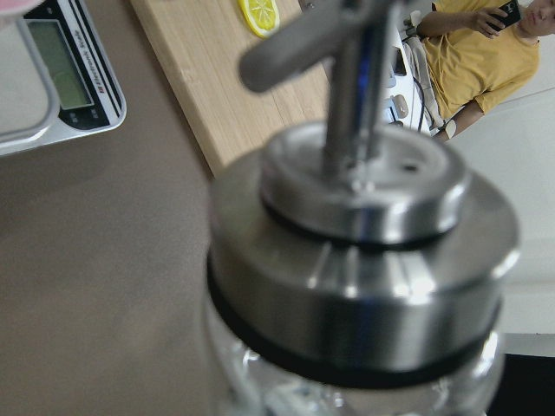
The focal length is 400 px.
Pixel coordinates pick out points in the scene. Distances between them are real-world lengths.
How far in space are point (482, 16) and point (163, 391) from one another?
69.49 inches

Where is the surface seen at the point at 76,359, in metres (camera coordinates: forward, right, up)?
(0.240, -0.121, -0.092)

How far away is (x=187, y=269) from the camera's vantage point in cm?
31.3

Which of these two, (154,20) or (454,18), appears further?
(454,18)

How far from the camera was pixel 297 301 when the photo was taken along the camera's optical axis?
0.193m

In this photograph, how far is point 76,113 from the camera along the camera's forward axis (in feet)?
0.799

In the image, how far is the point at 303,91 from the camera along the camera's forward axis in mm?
458

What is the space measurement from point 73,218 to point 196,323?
121 millimetres

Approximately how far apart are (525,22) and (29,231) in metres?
2.035

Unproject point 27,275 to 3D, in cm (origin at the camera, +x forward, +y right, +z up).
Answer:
(22.7, -14.3, -3.9)

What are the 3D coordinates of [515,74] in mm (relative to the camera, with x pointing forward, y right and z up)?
(1786, 1059, 590)

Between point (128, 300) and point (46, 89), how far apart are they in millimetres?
140

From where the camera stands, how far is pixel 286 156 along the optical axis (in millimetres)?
235

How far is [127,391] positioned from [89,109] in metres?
0.182

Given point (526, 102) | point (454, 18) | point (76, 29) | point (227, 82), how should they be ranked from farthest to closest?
1. point (526, 102)
2. point (454, 18)
3. point (227, 82)
4. point (76, 29)

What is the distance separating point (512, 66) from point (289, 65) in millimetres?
1973

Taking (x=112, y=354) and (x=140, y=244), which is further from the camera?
(x=140, y=244)

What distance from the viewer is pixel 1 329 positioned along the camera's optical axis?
0.213 meters

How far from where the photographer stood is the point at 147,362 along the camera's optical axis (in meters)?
0.274

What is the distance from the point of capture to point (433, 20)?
1.740 meters

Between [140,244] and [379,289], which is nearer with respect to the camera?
[379,289]

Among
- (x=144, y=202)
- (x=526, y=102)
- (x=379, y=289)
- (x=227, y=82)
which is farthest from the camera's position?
(x=526, y=102)

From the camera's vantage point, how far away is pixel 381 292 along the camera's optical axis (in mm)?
190
